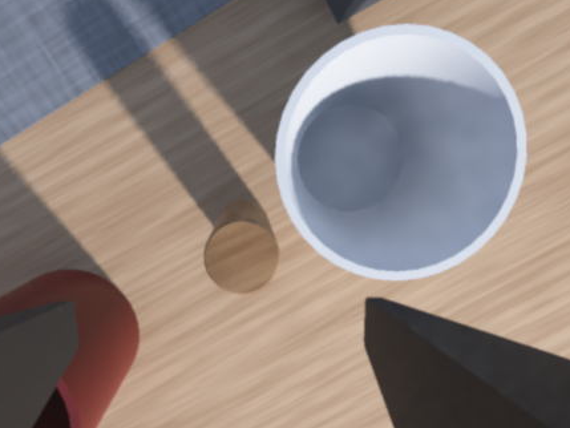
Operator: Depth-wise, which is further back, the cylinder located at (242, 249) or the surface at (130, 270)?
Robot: The surface at (130, 270).
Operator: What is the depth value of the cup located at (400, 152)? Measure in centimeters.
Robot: Roughly 21.7 centimeters.
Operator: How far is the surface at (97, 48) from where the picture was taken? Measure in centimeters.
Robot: Roughly 20.2 centimeters.
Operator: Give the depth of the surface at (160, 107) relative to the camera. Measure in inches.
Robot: Roughly 8.2 inches.
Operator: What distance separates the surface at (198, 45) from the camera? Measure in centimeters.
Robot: Roughly 20.7 centimeters.
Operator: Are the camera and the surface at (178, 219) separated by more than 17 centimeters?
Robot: Yes.
